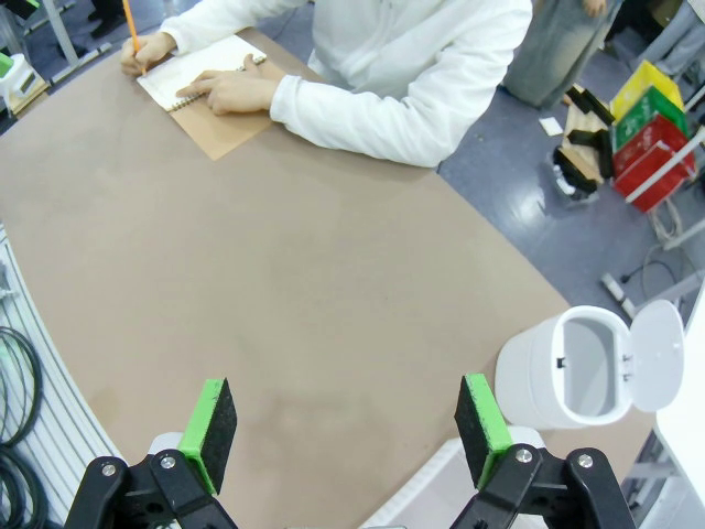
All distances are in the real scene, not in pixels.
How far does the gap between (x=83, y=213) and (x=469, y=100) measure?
0.598 m

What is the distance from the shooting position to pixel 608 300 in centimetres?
162.1

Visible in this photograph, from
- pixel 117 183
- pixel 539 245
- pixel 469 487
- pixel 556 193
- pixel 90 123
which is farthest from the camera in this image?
pixel 556 193

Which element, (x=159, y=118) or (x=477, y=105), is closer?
(x=477, y=105)

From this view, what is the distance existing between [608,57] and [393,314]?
10.972ft

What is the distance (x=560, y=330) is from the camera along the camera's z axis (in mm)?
386

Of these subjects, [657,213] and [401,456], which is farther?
[657,213]

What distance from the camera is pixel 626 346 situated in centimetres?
38.7

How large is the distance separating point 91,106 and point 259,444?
0.640m

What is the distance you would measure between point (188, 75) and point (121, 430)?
58.3cm

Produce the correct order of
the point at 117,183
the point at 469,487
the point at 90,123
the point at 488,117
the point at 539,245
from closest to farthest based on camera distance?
the point at 469,487
the point at 117,183
the point at 90,123
the point at 539,245
the point at 488,117

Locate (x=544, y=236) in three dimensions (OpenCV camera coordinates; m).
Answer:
(0.881, -0.165, 1.687)

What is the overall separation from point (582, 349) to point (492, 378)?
12.7 cm

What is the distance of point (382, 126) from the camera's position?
53.9 centimetres

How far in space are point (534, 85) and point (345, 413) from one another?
2.051 m

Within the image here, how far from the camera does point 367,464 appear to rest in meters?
0.438

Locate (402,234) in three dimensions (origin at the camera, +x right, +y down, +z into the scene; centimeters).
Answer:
(7.0, -5.3, 55.5)

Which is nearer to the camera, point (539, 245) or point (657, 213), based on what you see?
point (539, 245)

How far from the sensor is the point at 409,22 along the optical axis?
1.815ft

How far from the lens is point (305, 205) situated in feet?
1.809

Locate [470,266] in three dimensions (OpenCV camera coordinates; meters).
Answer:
(0.168, -0.009, 0.552)

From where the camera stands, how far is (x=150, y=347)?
45.3 cm

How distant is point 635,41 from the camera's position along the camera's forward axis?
2.747 metres
